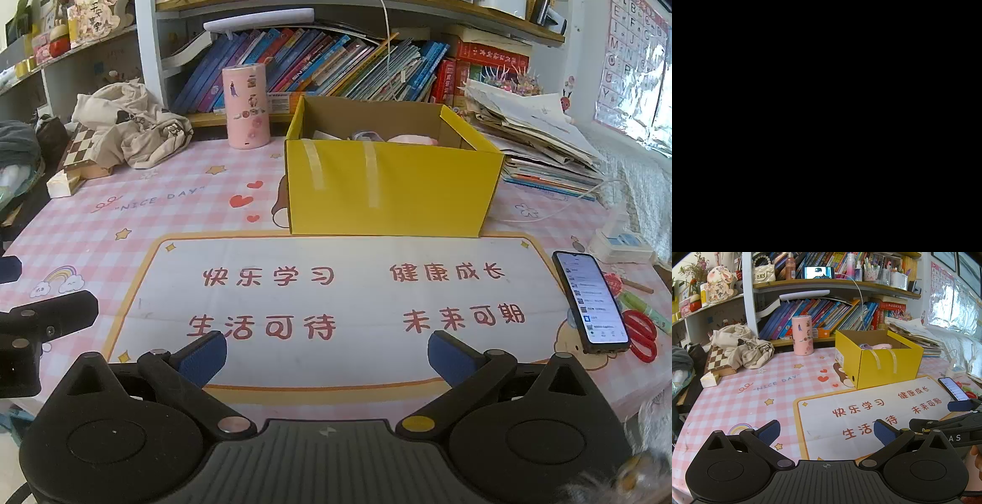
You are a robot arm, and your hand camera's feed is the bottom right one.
Q: Looking at this photo, is the crumpled cloth bag at pixel (x=743, y=347) or the open yellow cardboard box at pixel (x=885, y=366) farther from where the picture was taken?
A: crumpled cloth bag
Q: Checking: how far is the white mat at pixel (x=865, y=407) from my camera right now in cm? Just the number.
A: 34.9
Q: 3.6 centimetres wide hole, the pink cylinder at pixel (x=802, y=335) pass or not
Answer yes or no.
A: no
Q: The open yellow cardboard box at pixel (x=885, y=366) from the pink cylinder at pixel (x=802, y=335), distance in cm? Just the number.
A: 34.5
